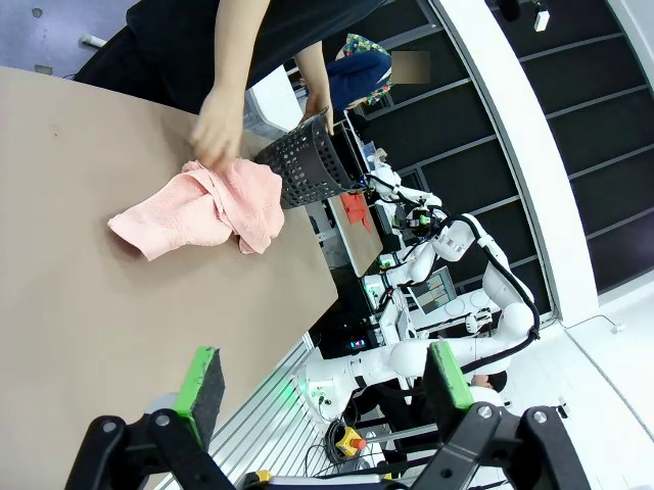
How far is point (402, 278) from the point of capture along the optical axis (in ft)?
7.174

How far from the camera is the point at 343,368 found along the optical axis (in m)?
1.108

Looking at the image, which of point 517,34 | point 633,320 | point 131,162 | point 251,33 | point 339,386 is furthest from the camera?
point 517,34

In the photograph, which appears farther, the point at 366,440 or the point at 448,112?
the point at 448,112

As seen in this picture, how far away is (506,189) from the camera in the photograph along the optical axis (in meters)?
4.504

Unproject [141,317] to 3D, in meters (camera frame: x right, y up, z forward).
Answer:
(-0.258, -0.094, 0.469)

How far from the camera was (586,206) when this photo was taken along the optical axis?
398.5cm

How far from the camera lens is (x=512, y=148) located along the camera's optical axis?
4173 mm

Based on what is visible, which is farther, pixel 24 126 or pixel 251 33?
pixel 251 33

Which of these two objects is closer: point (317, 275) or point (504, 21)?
point (317, 275)

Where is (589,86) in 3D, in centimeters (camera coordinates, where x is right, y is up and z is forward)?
(342.6, 215.3, 362.8)

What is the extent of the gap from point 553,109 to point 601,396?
3.423 meters

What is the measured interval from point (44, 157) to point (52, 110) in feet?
0.273

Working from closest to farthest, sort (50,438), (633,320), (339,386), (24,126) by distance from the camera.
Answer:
(50,438) → (24,126) → (339,386) → (633,320)

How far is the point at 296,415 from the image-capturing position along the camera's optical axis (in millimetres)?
1016

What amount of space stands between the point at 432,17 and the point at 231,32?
16.008 ft

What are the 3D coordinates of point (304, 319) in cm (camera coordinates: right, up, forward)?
(-5.9, -17.9, 96.6)

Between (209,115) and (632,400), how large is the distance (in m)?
3.617

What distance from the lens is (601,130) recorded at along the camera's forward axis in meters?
3.706

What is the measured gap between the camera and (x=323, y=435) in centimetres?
109.1

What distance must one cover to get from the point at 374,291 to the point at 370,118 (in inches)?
129.54

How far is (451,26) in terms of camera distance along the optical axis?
4094 millimetres

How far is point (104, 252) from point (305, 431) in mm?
830
